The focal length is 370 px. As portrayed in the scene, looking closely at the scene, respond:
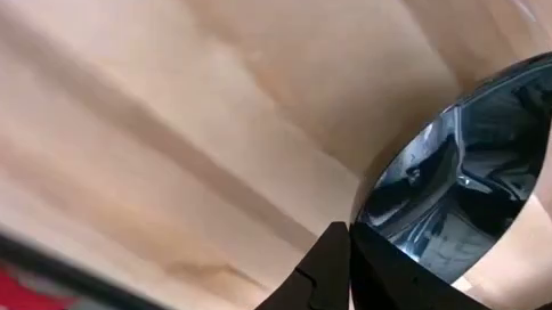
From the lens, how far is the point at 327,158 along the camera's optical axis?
0.485 feet

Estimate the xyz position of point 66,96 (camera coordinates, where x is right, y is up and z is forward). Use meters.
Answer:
(-0.071, 0.020, 0.136)

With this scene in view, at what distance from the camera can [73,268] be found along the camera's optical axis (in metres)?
0.19

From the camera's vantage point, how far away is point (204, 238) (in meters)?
0.17

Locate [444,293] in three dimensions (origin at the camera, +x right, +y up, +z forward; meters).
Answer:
(0.029, -0.024, 0.060)

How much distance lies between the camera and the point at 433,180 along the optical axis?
121 mm

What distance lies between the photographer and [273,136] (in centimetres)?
14.3

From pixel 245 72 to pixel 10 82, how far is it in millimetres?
78

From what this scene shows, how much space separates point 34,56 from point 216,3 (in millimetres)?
62

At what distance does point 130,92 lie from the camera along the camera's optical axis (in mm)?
135

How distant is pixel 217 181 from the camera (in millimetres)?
156

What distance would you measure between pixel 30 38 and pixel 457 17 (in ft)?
0.44

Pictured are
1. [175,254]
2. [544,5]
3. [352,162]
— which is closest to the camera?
[544,5]

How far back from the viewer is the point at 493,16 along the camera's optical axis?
0.11 meters

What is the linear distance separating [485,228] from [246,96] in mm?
102

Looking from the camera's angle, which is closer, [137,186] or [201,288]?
[137,186]

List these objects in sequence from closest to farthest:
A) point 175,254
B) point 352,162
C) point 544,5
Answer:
point 544,5 < point 352,162 < point 175,254

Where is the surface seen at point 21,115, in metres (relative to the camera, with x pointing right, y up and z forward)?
(-0.090, 0.014, 0.141)

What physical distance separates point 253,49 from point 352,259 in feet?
0.25

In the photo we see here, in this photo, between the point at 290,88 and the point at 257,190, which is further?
the point at 257,190

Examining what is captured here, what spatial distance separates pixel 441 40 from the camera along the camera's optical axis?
0.392 ft

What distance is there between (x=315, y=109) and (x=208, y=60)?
1.59 inches
